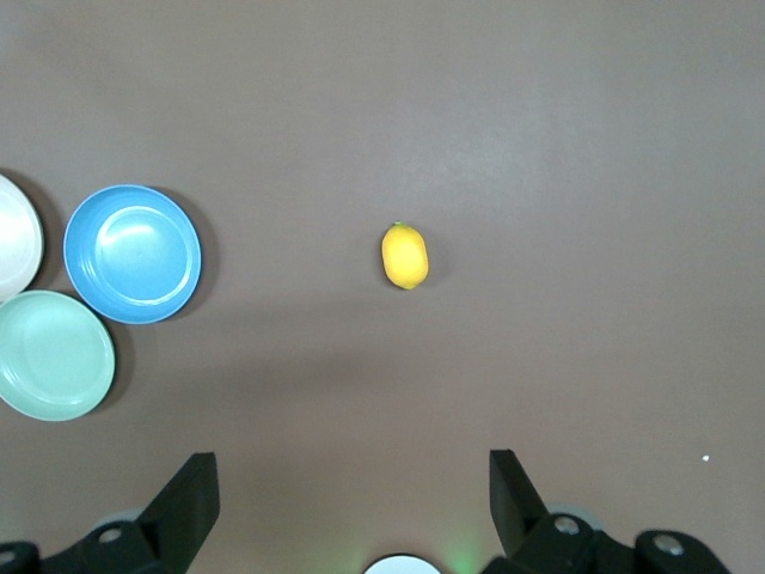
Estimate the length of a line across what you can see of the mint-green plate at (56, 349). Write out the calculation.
Real size ≈ 19.3 cm
Edges: (57, 293), (57, 420)
Apparent size = 420 − 293 = 127 px
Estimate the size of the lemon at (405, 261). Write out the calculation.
Real size ≈ 9.1 cm
Edges: (399, 221), (409, 288)
Apparent size = √((409 − 399)² + (288 − 221)²) = 68 px
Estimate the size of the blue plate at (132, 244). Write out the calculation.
Real size ≈ 19.7 cm
Edges: (132, 184), (132, 323)
Apparent size = 323 − 184 = 139 px
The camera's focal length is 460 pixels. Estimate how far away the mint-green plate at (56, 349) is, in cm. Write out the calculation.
Distance = focal length × real size ÷ apparent size = 460 × 19.3 ÷ 127 = 69.9 cm
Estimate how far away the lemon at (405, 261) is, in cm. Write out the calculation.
Distance = focal length × real size ÷ apparent size = 460 × 9.1 ÷ 68 = 61.6 cm
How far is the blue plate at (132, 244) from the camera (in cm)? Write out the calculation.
Distance = focal length × real size ÷ apparent size = 460 × 19.7 ÷ 139 = 65.2 cm
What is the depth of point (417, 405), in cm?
68.9
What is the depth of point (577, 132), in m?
0.626
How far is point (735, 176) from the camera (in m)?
0.625
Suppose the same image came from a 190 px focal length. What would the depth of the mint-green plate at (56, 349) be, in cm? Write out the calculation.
Distance = focal length × real size ÷ apparent size = 190 × 19.3 ÷ 127 = 28.9 cm
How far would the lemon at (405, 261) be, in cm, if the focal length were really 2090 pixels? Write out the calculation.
Distance = focal length × real size ÷ apparent size = 2090 × 9.1 ÷ 68 = 279.7 cm
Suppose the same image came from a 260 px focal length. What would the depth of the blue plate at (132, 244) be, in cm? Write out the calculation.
Distance = focal length × real size ÷ apparent size = 260 × 19.7 ÷ 139 = 36.8 cm
